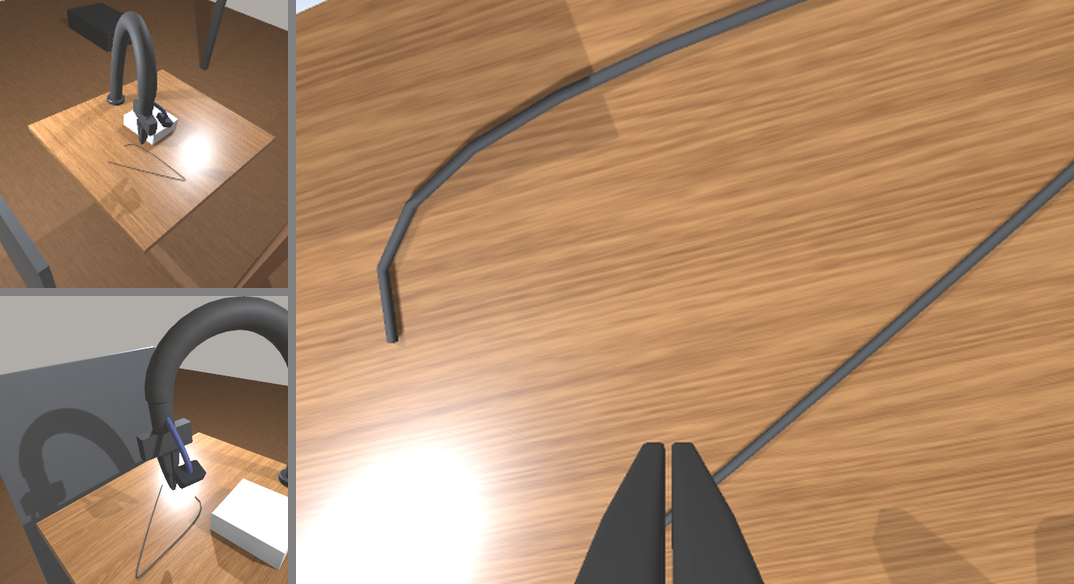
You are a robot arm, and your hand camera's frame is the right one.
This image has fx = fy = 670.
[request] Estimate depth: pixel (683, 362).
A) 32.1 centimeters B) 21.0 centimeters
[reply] B
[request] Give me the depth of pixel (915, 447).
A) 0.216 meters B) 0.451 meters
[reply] A
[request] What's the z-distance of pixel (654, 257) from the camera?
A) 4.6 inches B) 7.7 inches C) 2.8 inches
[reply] B
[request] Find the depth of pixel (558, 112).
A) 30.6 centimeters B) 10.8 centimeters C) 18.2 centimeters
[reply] C
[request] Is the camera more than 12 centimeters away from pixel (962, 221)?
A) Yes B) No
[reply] A
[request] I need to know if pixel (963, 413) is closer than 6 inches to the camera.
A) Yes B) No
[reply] B
